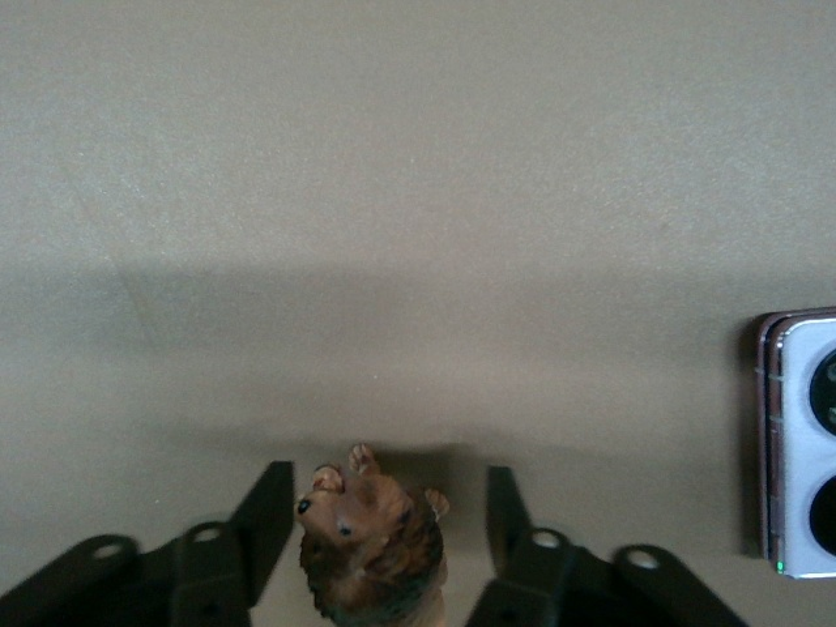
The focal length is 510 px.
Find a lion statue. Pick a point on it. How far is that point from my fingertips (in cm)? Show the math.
Where the fingertips would meet: at (390, 510), depth ≈ 16.4 cm
Lion statue: at (371, 547), depth ≈ 11.3 cm
Ahead = object depth - fingertip depth = 11.3 - 16.4 = -5.1 cm
Right of the fingertips ≈ -0.1 cm
Down from the fingertips ≈ -1.1 cm
Total distance = sqrt(ahead^2 + right^2 + down^2) = sqrt((-5.1)^2 + (-0.1)^2 + (-1.1)^2) = 5.2 cm
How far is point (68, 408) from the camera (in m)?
0.184
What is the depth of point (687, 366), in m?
0.166
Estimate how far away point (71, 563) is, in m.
0.102
